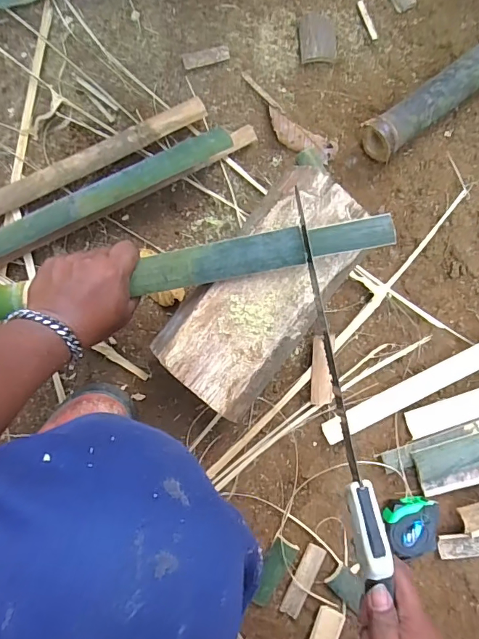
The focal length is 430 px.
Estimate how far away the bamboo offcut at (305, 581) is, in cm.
56.8
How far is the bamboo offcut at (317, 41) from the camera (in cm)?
59.4
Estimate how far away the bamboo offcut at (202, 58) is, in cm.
58.0
